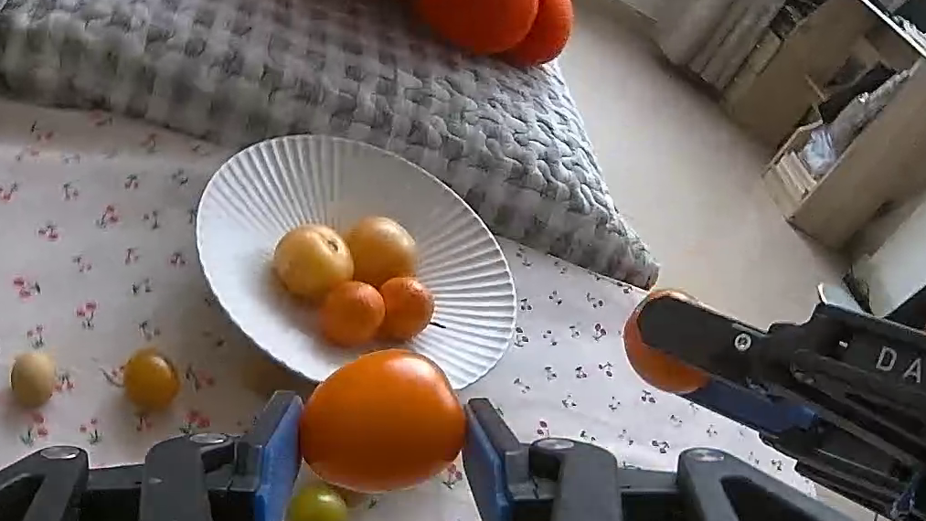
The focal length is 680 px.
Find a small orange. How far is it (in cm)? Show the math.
Position in the image: (353, 312)
Edges: (320, 313), (385, 313)
Apparent size = 385 − 320 = 65 px
Physical size ≈ 3.7 cm
Distance from the camera = focal length × physical size / apparent size = 680 × 3.7 / 65 = 38.7 cm
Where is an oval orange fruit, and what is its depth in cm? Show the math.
Position in the image: (383, 422)
Edges: (311, 466), (448, 385)
Apparent size = √((448 − 311)² + (466 − 385)²) = 159 px
Physical size ≈ 3.4 cm
Distance from the camera = focal length × physical size / apparent size = 680 × 3.4 / 159 = 14.5 cm
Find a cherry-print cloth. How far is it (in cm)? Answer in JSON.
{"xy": [23, 228], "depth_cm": 37.8}
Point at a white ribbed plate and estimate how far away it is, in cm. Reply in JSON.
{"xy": [282, 184], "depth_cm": 45.2}
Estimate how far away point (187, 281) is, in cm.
40.6
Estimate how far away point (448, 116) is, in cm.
53.6
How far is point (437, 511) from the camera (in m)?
0.363
